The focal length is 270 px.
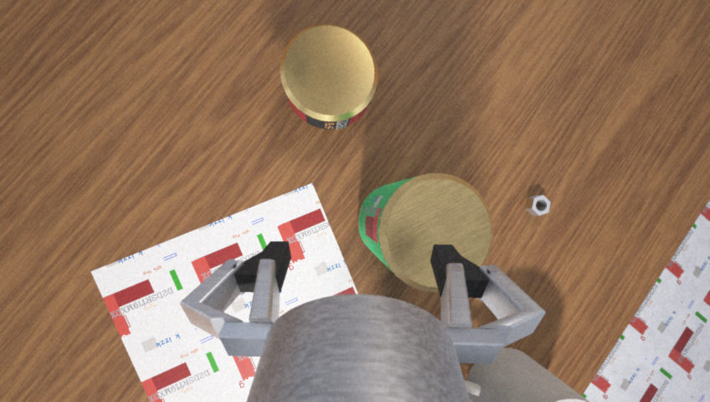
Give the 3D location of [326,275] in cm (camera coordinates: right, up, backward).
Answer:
(-2.7, -7.2, -26.6)

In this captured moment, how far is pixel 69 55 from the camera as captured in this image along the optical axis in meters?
0.24

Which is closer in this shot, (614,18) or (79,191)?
(79,191)

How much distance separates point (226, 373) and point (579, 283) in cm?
37.6

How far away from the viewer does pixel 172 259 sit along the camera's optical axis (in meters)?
0.25

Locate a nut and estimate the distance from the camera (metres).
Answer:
(542, 207), 0.288 metres

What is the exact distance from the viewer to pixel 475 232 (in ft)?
0.55

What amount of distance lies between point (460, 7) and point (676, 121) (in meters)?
0.29

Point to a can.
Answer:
(424,224)

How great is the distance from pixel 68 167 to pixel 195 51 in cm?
15.2

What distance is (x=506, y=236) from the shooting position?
0.946 feet

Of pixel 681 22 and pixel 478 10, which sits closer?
pixel 478 10

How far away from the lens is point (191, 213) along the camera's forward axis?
25.2cm

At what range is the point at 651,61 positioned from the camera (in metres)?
0.31

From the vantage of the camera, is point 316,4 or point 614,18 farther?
point 614,18

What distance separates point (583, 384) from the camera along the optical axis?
0.978 feet

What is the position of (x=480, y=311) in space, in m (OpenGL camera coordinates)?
(0.131, -0.116, -0.284)

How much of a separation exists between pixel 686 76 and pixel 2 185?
27.80 inches

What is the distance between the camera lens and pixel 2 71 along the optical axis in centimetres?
23.4
